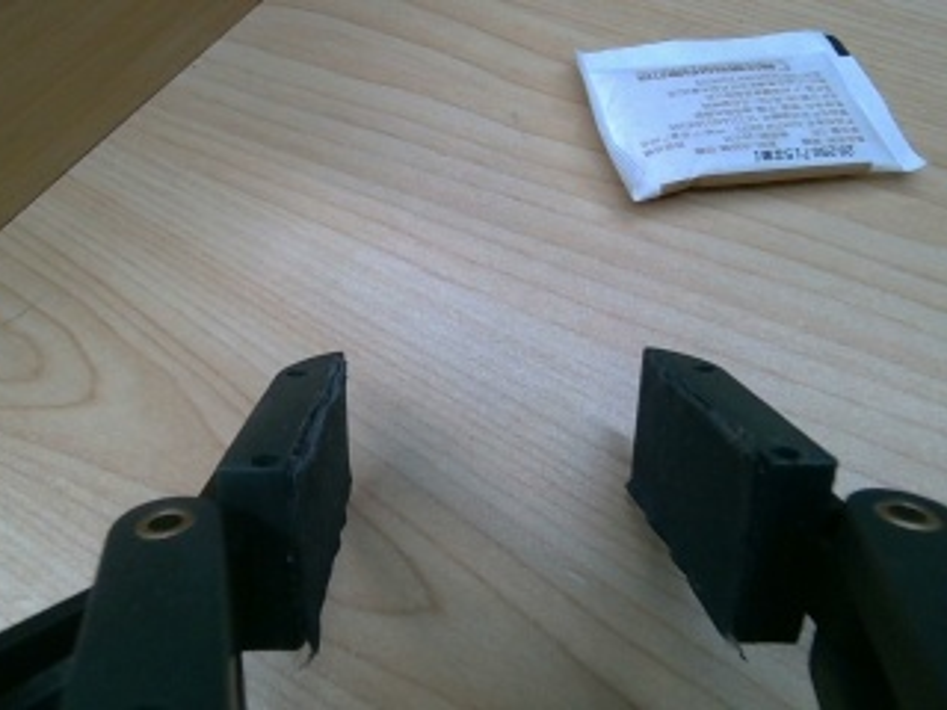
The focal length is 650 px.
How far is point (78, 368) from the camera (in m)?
0.126
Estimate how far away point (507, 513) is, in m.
0.107
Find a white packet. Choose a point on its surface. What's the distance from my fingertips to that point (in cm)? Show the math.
Where the fingertips would meet: pixel (490, 392), depth: about 11.2 cm
White packet: pixel (753, 110), depth: about 13.7 cm
Ahead = object depth - fingertip depth = 13.7 - 11.2 = 2.5 cm
Right of the fingertips: about 5.8 cm
Down from the fingertips: about -5.9 cm
Total distance = sqrt(ahead^2 + right^2 + down^2) = sqrt(2.5^2 + 5.8^2 + (-5.9)^2) = 8.6 cm
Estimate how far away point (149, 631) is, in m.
0.049
